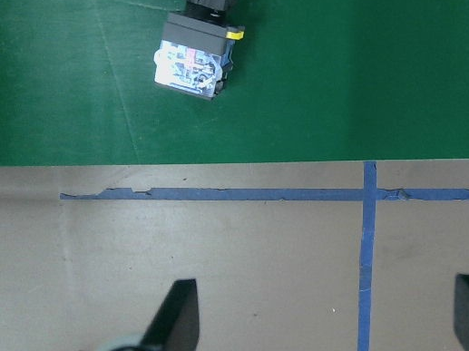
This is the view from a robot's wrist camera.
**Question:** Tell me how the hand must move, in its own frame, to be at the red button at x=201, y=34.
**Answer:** Left 5.9 cm, up 10.1 cm, forward 6.9 cm.

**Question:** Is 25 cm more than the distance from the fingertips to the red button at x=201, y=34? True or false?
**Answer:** True.

